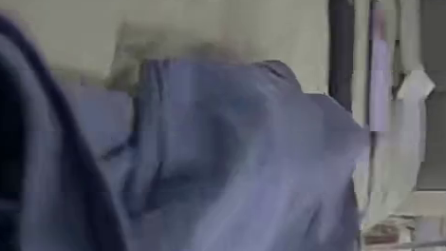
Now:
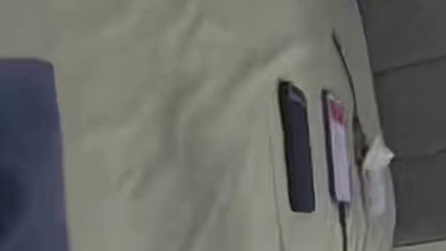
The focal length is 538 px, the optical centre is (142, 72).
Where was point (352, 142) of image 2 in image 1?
[391, 64]
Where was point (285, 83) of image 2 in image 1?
out of view
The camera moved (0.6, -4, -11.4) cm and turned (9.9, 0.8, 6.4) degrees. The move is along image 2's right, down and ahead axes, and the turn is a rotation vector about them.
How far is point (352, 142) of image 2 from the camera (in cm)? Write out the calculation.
Match in image 1: (391, 64)
Lens distortion: too large to triangulate
Depth by eye ≈ 82.1 cm
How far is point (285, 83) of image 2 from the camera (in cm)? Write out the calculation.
Match in image 1: out of view, so can't triangulate
Depth by eye ≈ 61.2 cm
